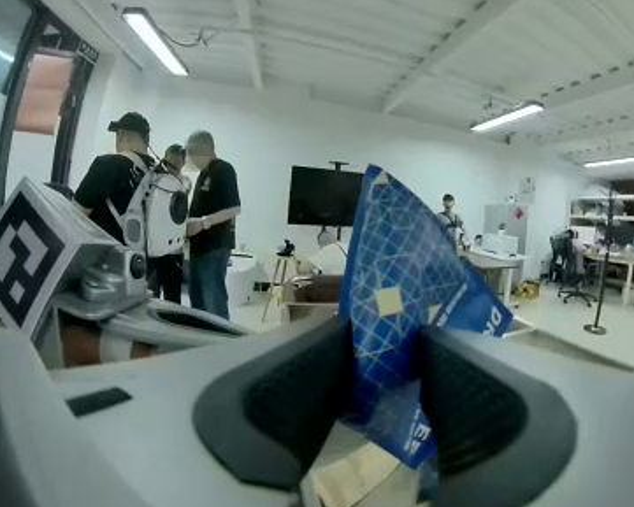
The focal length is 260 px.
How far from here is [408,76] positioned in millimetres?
2370

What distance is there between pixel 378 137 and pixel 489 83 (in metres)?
1.625

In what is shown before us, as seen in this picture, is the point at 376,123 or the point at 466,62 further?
the point at 376,123

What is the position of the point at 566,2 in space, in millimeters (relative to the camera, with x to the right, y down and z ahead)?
(1598, -1615, 707)

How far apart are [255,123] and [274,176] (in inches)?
28.93

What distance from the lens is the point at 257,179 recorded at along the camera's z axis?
329.6 cm

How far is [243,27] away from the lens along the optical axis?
5.737ft

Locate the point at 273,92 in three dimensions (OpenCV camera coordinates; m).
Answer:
(-0.672, -2.066, 3.100)

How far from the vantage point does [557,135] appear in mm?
2751

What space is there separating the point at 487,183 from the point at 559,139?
144.4 cm

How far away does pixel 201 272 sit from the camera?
1585 millimetres

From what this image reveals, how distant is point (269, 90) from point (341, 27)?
1558 mm

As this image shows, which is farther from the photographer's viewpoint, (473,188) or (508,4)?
(473,188)

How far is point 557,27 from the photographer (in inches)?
37.64

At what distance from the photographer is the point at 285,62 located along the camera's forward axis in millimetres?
2619

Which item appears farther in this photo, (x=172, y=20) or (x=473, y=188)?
(x=473, y=188)

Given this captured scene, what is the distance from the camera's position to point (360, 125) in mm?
3235
